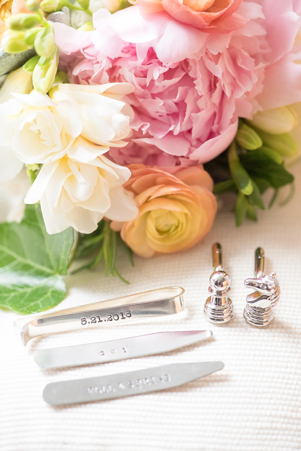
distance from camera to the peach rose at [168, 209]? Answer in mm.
244 millimetres

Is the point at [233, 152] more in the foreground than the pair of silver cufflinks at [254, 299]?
No

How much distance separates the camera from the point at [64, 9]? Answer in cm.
22.9 centimetres

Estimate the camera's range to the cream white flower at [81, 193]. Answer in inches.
8.4 inches

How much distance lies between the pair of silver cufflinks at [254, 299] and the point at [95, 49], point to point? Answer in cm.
11.1 centimetres

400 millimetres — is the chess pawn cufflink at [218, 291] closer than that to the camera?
Yes

